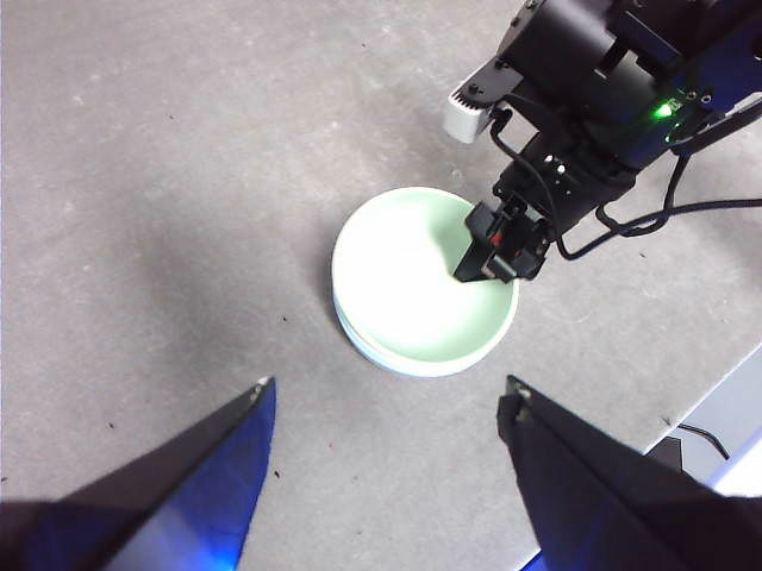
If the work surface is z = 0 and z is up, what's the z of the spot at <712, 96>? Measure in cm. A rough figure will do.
25 cm
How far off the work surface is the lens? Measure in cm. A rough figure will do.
42 cm
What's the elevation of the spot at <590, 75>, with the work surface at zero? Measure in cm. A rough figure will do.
23 cm
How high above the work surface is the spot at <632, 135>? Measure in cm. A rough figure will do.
21 cm
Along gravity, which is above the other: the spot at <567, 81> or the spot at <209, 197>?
The spot at <567, 81>
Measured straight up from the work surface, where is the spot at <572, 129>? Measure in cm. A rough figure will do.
20 cm
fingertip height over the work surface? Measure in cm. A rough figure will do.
29 cm
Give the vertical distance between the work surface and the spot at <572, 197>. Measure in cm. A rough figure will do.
16 cm
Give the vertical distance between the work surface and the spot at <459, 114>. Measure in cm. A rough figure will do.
19 cm
